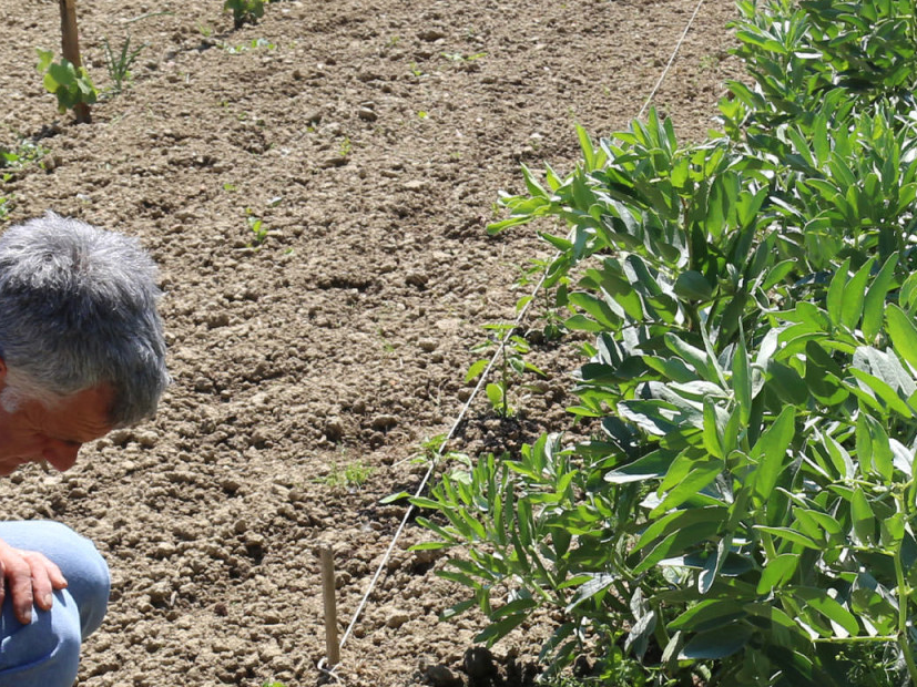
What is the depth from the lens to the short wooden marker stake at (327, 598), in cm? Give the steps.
Opposite edges: (325, 544), (334, 665)
Physical span across the line of sight ≈ 25.7 cm
Apparent span = sqrt((334 - 325)^2 + (665 - 544)^2) = 121 px
Focal length ≈ 1560 px
Distance = focal length * physical span / apparent span = 1560 * 25.7 / 121 = 331.3 cm
